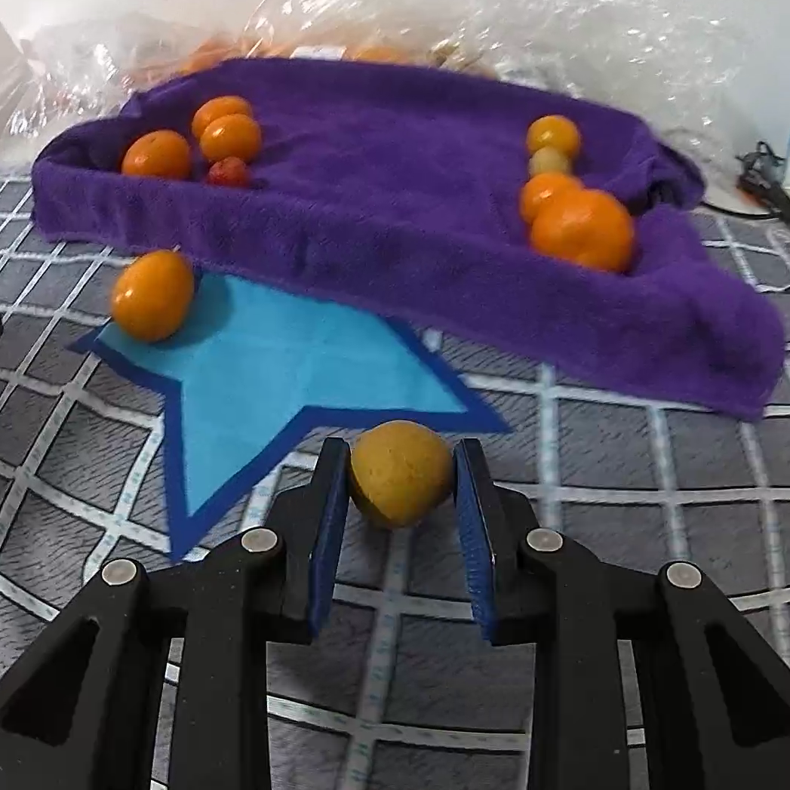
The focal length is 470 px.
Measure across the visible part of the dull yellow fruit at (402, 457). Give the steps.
True span ≈ 2.6 cm
Edges: (402, 420), (402, 527)
Span in the image = 527 - 420 = 107 px
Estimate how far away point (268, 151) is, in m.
0.261
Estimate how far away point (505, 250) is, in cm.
14.8
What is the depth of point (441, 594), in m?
0.109
